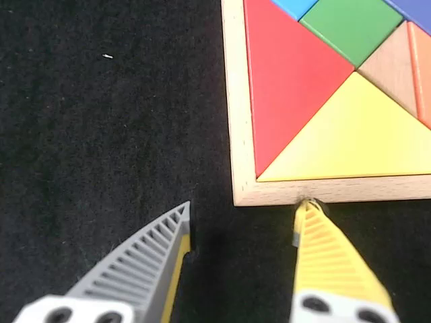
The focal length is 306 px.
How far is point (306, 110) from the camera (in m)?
0.136
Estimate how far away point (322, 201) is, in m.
0.133
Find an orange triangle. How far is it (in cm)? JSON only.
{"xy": [422, 67], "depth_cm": 13.9}
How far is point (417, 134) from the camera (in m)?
0.134
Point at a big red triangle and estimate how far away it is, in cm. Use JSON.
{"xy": [290, 88], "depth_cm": 13.7}
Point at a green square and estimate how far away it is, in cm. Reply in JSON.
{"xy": [350, 27], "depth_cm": 14.3}
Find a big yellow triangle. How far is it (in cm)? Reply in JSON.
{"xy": [357, 141], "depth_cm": 13.3}
